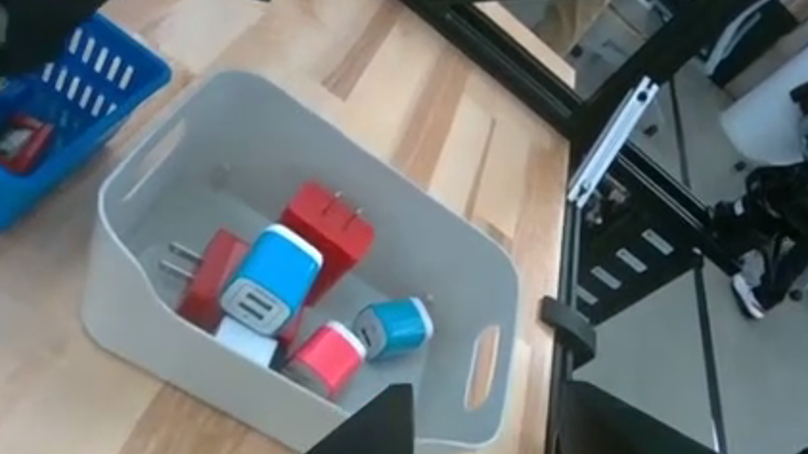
The forward offset of the blue tray near (87,90) from the gripper's fingertips along the gripper's axis is 0.245 meters.
The sideways and vertical offset from the gripper's axis to the blue tray near (87,90) is 0.196 meters left and 0.049 meters up.
Straight-line range from the fingertips to the red block near (326,221): 0.234 meters.
